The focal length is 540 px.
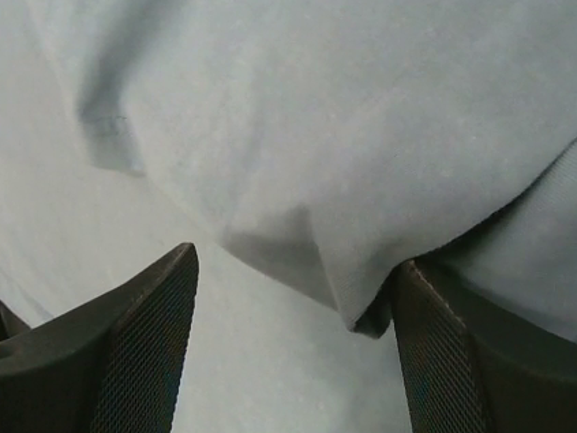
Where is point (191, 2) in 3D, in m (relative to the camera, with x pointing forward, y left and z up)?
(0.177, 0.033, 0.072)

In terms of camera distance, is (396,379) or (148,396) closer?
(148,396)

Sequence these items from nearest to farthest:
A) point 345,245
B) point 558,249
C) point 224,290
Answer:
point 558,249, point 345,245, point 224,290

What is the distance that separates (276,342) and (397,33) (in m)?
0.124

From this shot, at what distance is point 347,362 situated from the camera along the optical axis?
185 mm

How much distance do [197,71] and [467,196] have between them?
105 mm

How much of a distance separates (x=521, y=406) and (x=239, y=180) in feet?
0.428

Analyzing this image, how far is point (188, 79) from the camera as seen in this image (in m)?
0.188

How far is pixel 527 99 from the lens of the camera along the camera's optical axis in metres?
0.117

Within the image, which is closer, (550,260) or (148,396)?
(148,396)

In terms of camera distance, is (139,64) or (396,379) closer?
(396,379)

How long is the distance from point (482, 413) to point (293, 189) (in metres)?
0.097

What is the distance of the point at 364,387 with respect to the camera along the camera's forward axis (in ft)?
0.600

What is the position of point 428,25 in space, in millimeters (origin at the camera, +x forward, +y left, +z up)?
(126, -34, 46)

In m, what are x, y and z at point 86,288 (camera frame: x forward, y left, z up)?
(0.314, 0.117, -0.042)

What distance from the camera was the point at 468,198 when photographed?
0.415 ft

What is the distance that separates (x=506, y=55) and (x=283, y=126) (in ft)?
0.232

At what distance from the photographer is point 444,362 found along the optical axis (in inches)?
3.72

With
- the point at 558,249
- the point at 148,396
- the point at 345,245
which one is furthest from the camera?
the point at 345,245

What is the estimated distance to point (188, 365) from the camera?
26.0cm

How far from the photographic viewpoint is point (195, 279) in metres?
0.149

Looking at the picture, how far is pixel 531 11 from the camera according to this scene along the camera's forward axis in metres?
0.110

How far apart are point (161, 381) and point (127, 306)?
0.024m
